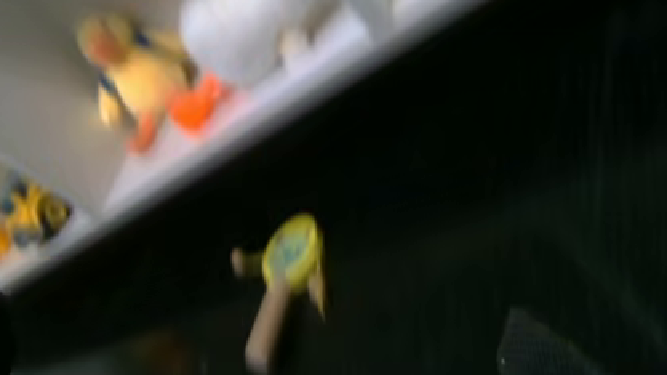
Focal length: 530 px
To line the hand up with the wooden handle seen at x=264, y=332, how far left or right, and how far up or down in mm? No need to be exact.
Left: 3 millimeters, then down: 181 millimeters.

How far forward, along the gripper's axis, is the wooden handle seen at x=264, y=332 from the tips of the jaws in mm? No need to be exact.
155 millimeters.

